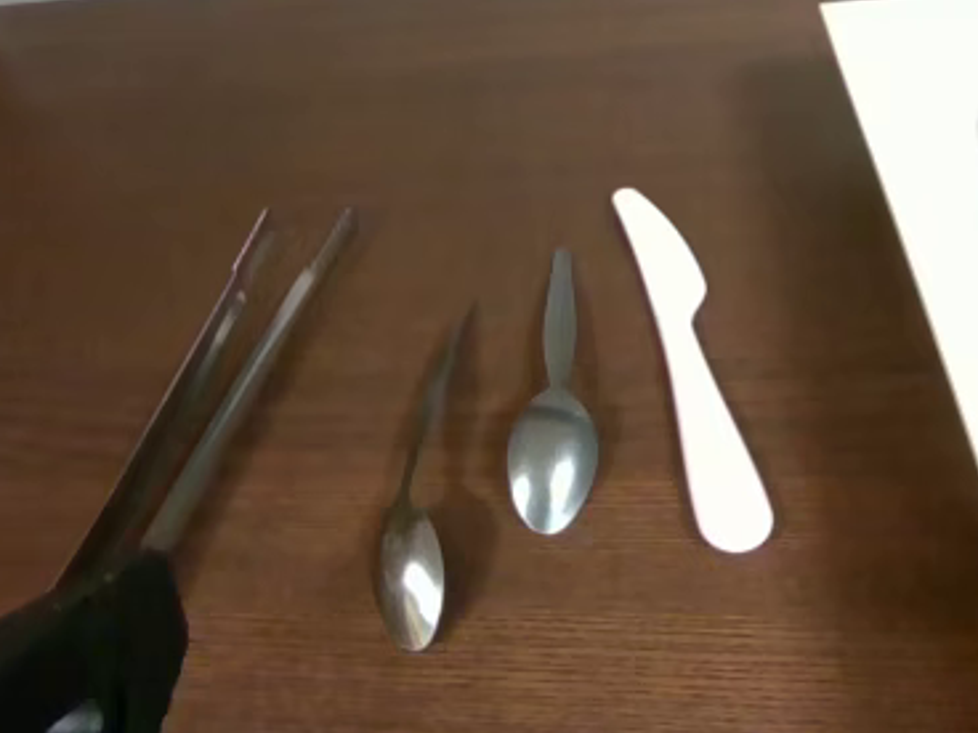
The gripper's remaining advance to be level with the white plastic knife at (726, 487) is 0.140 m.
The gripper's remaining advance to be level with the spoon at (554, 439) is 0.152 m.
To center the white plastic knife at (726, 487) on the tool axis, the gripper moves 0.041 m to the right and 0.099 m down.
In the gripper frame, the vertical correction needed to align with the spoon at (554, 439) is 0.090 m down.
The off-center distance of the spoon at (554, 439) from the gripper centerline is 0.013 m to the left.
